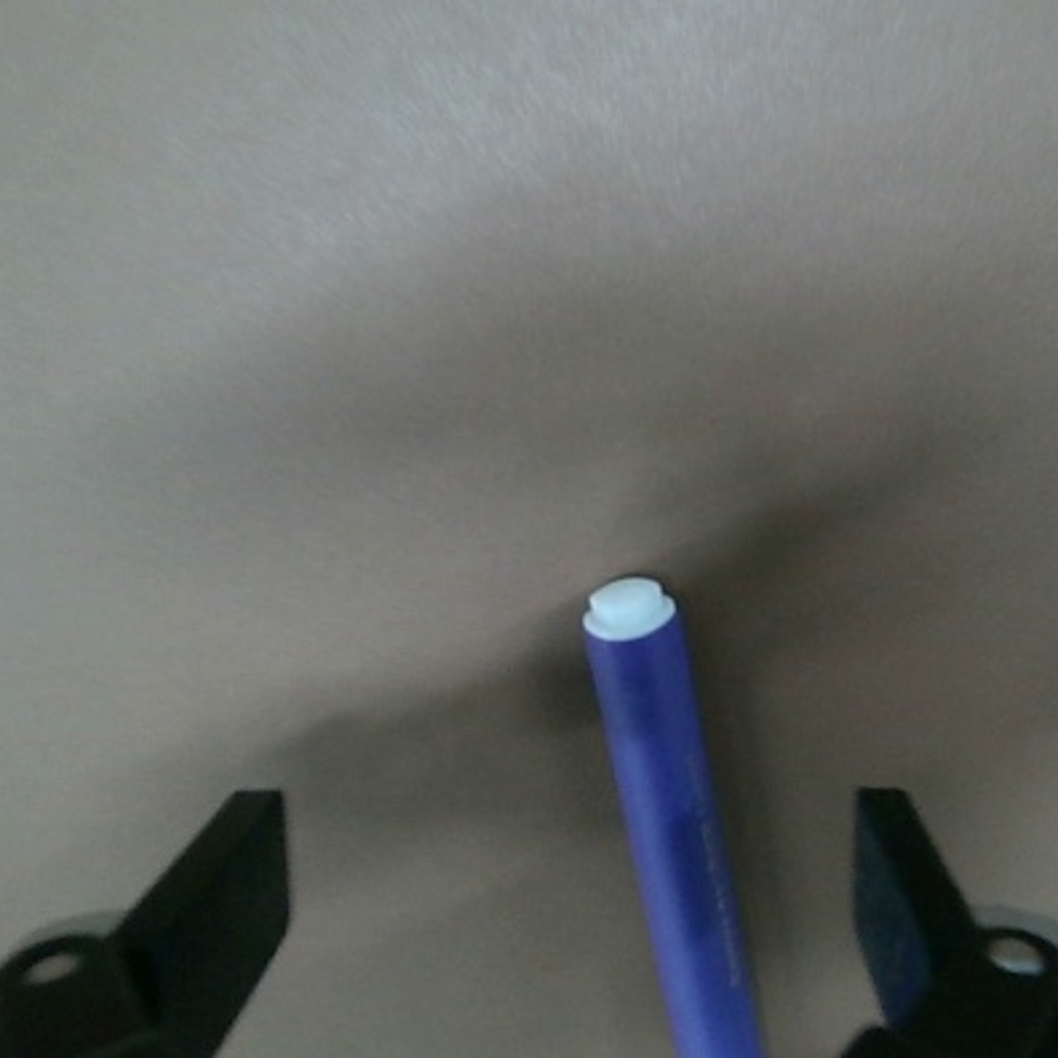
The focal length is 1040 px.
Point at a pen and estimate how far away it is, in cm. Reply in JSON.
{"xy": [671, 845], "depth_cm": 16.9}
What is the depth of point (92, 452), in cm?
16.6
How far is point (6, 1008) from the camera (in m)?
0.099
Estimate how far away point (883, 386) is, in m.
0.164
